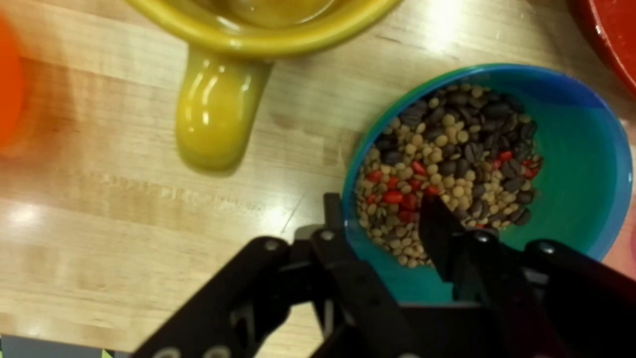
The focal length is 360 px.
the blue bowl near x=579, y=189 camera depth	180 millimeters.
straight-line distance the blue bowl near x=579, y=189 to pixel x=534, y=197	23 millimeters.
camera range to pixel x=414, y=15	179 millimeters.
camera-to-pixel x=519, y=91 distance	172 millimeters.
